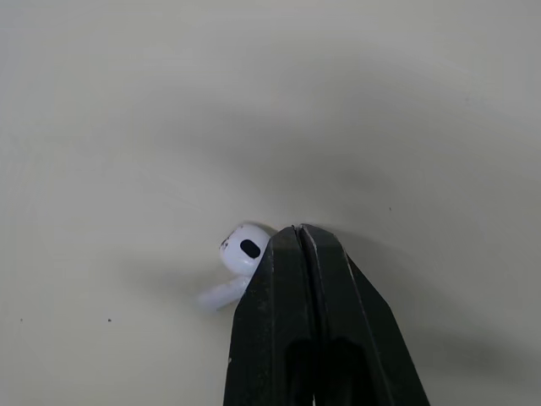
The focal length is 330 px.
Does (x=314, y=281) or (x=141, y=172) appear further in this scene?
(x=141, y=172)

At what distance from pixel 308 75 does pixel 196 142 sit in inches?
1.60

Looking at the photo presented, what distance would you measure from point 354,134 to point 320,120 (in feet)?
0.037

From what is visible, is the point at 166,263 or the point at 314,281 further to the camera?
the point at 166,263

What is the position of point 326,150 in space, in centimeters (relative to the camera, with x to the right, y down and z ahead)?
(1.7, -1.7, 10.2)

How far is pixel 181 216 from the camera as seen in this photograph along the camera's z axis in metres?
0.103

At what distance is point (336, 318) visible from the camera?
0.202ft

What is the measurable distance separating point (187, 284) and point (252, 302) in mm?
44

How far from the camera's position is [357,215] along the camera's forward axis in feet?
0.332

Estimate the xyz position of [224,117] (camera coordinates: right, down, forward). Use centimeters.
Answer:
(-1.4, -2.7, 10.3)

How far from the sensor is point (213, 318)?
0.331 ft

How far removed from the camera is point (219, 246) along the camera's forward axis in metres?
0.102

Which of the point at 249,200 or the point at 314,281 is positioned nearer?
the point at 314,281

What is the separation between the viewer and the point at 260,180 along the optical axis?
4.04 inches

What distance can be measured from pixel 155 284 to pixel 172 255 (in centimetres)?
1.0

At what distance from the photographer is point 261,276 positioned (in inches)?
2.77

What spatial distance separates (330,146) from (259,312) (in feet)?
0.193

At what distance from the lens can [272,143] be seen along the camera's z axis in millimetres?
103

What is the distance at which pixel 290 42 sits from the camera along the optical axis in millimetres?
103

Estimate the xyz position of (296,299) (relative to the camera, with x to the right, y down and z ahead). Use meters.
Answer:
(0.005, 0.018, 0.065)
